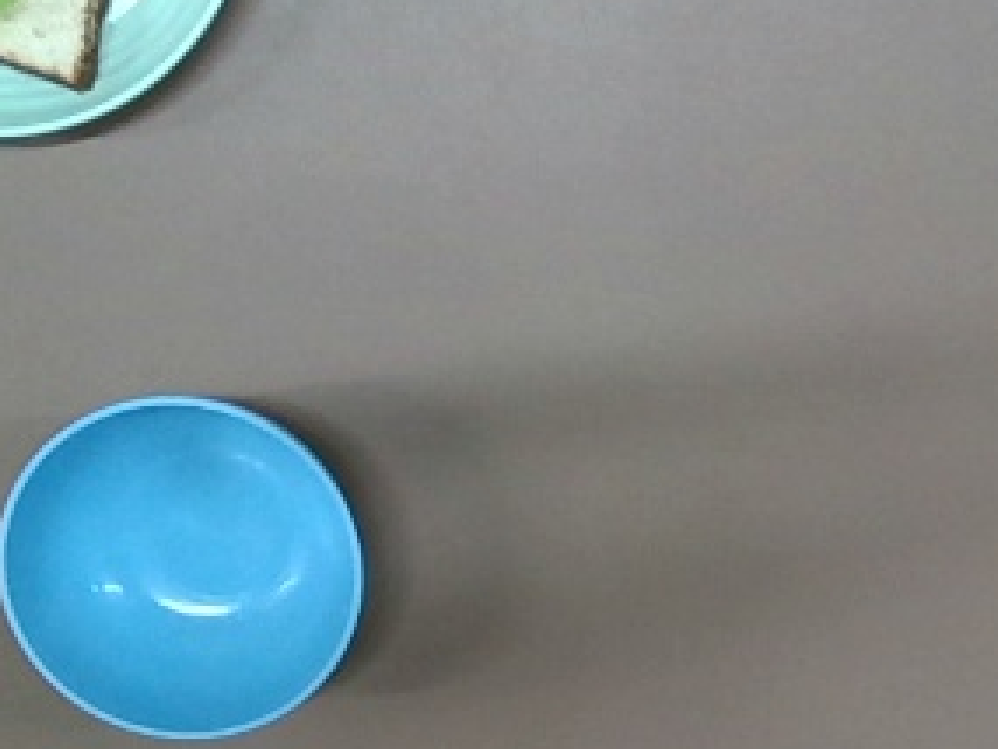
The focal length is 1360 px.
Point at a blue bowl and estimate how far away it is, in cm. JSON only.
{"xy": [180, 565], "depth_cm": 54.3}
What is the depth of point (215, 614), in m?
0.547
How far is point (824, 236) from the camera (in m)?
0.543
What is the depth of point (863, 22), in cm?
52.5
